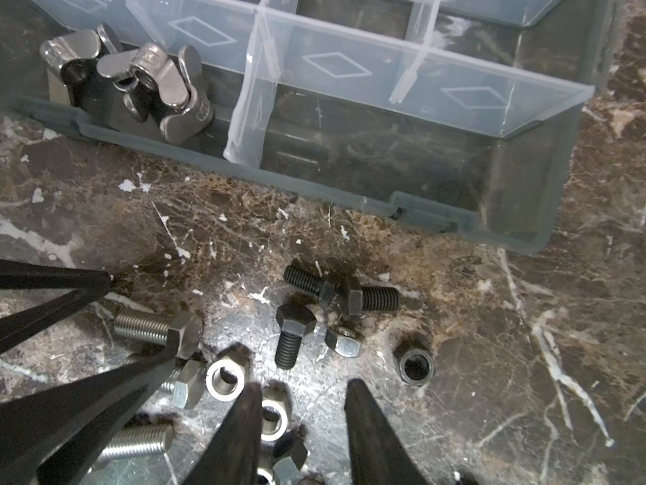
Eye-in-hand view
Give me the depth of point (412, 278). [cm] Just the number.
17.8
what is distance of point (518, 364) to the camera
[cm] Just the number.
18.0
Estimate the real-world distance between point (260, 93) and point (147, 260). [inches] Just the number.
4.8
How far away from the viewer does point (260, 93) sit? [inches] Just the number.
5.5
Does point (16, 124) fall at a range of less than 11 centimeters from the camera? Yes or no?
no
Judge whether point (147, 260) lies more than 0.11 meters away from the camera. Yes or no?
yes
